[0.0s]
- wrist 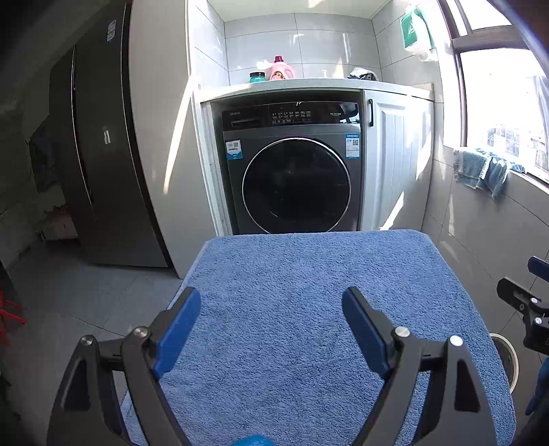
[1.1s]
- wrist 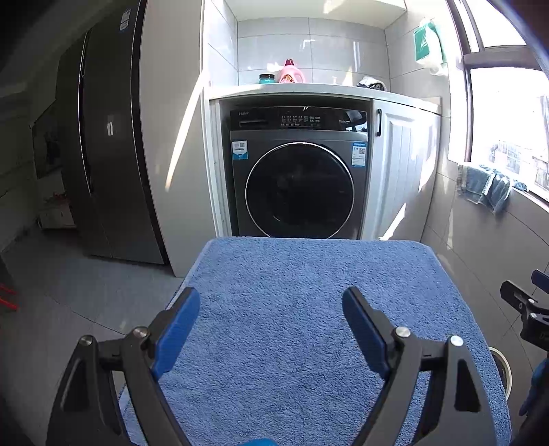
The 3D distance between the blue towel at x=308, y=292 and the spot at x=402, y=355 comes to 32 centimeters.
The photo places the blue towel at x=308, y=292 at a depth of 37 centimeters.
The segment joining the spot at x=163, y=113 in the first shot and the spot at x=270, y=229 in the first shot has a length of 74 centimeters.
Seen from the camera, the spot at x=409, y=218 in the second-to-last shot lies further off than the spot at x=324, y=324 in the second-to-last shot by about 68 centimeters.
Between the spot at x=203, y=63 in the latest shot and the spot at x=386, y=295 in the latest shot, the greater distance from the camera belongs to the spot at x=203, y=63 in the latest shot.
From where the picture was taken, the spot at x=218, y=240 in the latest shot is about 54 centimeters away.
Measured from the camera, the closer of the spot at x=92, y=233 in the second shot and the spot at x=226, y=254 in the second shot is the spot at x=226, y=254 in the second shot.
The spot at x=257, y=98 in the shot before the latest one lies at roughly 77 centimeters from the camera.
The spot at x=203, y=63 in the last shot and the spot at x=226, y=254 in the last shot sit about 76 centimeters from each other.
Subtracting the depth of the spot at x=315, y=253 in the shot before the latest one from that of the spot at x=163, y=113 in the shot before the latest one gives 25 centimeters.
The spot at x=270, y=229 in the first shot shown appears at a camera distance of 101 centimeters.
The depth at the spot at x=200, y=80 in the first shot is 73 centimeters.
